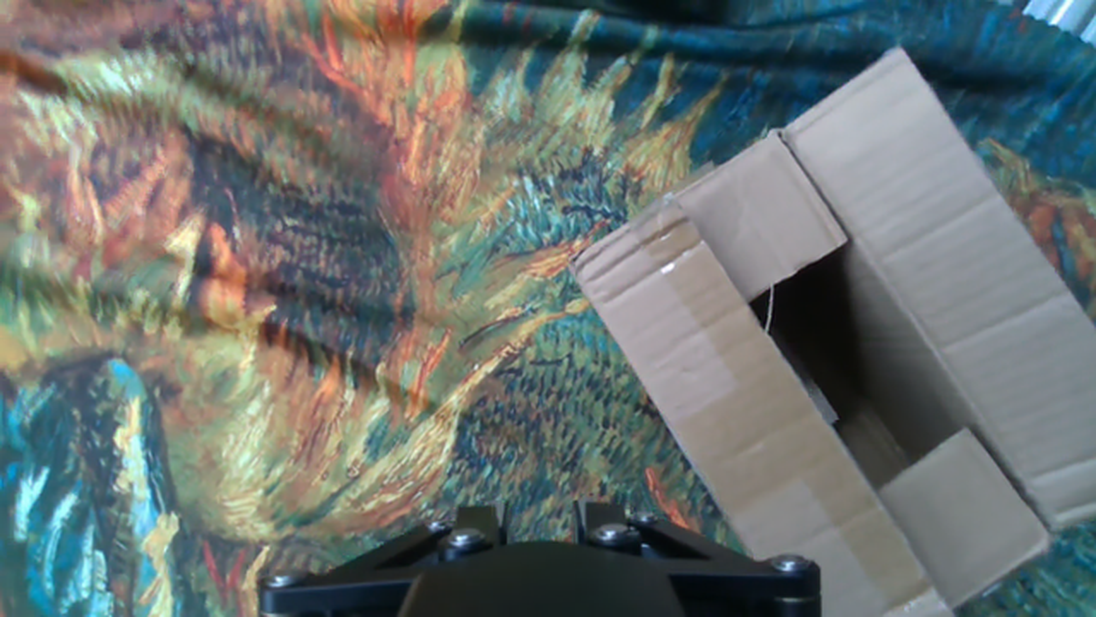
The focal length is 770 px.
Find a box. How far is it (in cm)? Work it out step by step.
Pixel: (930, 323)
Opposite edges: (738, 156), (1006, 571)
Size in the image = sqrt((1006 - 738)**2 + (571 - 156)**2) = 494 px
True size ~ 20.6 cm
Depth = focal length * true size / size in the image = 770 * 20.6 / 494 = 32.1 cm
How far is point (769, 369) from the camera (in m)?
0.320
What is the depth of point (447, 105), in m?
0.490
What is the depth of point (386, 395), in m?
0.478
